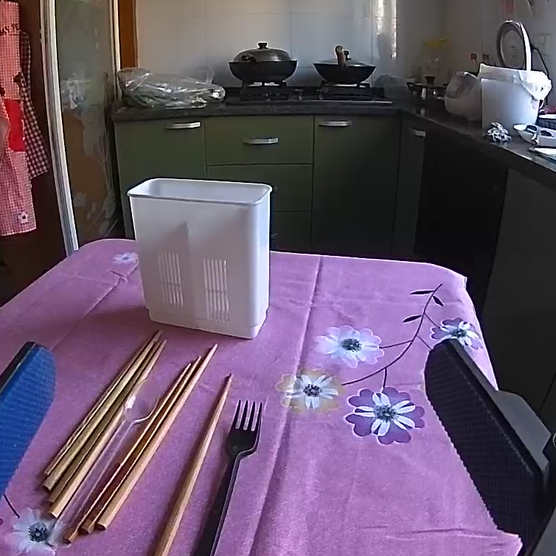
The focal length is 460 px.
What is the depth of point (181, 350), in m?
0.470
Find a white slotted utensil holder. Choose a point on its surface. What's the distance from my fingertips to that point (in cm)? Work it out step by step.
Where the fingertips would meet: pixel (238, 348), depth ≈ 12.9 cm
White slotted utensil holder: pixel (206, 254), depth ≈ 45.8 cm
Ahead = object depth − fingertip depth = 45.8 − 12.9 = 32.9 cm
Right of the fingertips ≈ -3.0 cm
Down from the fingertips ≈ -0.6 cm
Distance = √(ahead² + right² + down²) = √(32.9² + (-3.0)² + (-0.6)²) = 33.0 cm
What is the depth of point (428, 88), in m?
2.022
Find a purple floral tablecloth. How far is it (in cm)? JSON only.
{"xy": [372, 490], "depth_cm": 28.7}
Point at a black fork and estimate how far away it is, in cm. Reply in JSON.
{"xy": [231, 475], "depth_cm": 30.9}
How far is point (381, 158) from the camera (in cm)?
195.1
